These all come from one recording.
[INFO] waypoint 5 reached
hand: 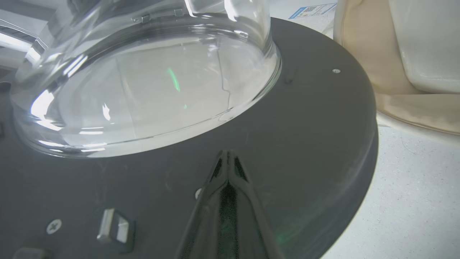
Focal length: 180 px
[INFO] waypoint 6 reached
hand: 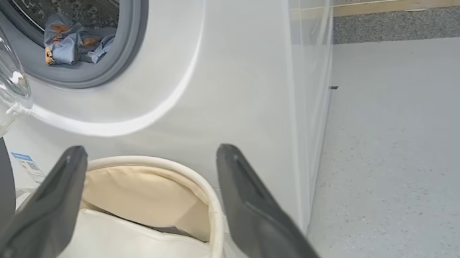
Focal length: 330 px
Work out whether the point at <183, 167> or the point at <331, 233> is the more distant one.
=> The point at <331, 233>.
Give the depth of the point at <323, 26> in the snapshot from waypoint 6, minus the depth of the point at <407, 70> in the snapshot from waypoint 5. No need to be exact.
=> 11 in.
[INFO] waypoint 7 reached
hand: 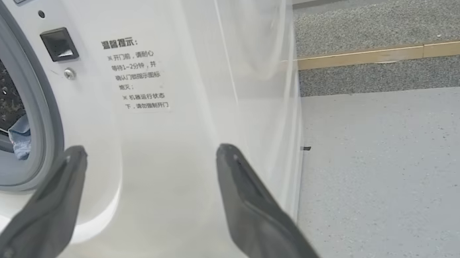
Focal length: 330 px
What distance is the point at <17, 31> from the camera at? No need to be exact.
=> Around 8 in.
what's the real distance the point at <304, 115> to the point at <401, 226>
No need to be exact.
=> Around 13 in.
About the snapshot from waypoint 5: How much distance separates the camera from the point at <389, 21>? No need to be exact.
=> Around 11 in.
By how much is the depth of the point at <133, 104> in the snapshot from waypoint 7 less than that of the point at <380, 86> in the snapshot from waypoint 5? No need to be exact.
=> 4 in.
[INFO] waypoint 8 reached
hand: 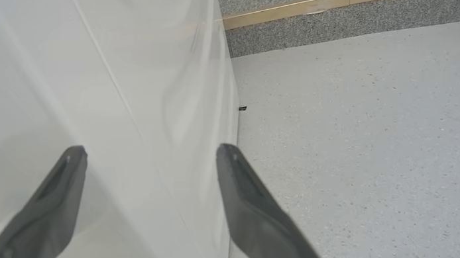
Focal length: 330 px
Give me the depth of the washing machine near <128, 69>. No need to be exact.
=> Around 8 in.
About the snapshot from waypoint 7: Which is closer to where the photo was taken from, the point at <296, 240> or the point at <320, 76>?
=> The point at <296, 240>.
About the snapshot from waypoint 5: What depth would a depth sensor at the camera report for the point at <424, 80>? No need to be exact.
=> Around 10 in.
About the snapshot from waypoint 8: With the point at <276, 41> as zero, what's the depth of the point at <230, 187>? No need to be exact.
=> Around -28 in.
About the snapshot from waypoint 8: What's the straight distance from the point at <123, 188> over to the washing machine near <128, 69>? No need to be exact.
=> Around 3 in.
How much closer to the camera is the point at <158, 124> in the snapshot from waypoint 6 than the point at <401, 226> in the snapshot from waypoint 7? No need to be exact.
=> 7 in.
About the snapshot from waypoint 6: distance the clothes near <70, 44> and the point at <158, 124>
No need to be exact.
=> Around 8 in.
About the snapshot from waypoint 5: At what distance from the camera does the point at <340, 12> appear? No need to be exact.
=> Around 10 in.
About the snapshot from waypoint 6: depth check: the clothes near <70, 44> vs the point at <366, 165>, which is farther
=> The point at <366, 165>.
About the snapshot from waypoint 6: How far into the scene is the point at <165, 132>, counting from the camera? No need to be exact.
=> Around 17 in.
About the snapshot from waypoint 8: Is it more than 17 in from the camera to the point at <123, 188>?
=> Nope.
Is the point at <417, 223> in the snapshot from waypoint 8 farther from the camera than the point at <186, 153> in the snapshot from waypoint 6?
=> Yep.
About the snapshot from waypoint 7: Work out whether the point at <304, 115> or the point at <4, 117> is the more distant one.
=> The point at <304, 115>.
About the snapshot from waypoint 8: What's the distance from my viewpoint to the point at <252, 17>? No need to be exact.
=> Around 30 in.
